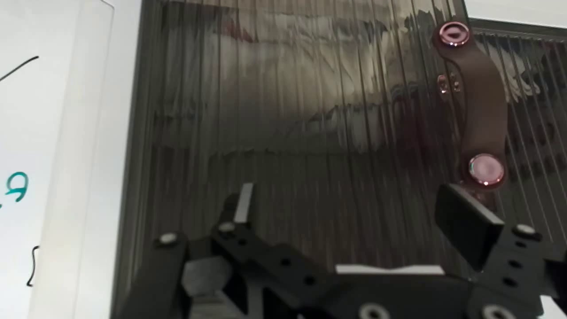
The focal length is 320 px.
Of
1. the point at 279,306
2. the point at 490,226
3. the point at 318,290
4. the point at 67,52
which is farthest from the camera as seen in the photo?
the point at 67,52

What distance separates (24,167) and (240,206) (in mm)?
489

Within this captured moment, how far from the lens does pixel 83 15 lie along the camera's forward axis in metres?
0.21

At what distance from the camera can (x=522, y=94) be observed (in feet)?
0.88

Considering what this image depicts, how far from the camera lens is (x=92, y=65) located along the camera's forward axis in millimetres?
199

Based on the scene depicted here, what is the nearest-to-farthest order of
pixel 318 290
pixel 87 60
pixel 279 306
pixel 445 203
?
1. pixel 318 290
2. pixel 279 306
3. pixel 445 203
4. pixel 87 60

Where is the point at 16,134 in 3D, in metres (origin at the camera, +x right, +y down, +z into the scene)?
(-0.395, -0.039, 0.481)

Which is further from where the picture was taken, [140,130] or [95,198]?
[140,130]

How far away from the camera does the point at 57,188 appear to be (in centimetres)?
17.2

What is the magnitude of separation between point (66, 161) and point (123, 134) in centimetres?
3.2

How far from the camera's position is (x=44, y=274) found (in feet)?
0.52

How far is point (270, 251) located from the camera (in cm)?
9.6

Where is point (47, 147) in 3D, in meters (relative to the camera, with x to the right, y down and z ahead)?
(-0.351, -0.019, 0.483)

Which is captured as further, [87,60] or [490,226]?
[87,60]

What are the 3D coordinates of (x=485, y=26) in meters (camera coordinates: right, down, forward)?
(0.163, -0.108, 0.262)

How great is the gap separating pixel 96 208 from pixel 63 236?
1.9 cm

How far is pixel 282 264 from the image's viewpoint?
91 millimetres

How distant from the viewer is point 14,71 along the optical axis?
0.51 meters

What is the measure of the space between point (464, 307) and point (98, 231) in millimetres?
167

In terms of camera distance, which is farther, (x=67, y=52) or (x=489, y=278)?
(x=67, y=52)

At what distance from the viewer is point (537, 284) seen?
0.08m

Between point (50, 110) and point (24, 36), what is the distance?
13.6cm

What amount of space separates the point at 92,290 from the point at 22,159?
1.400 feet
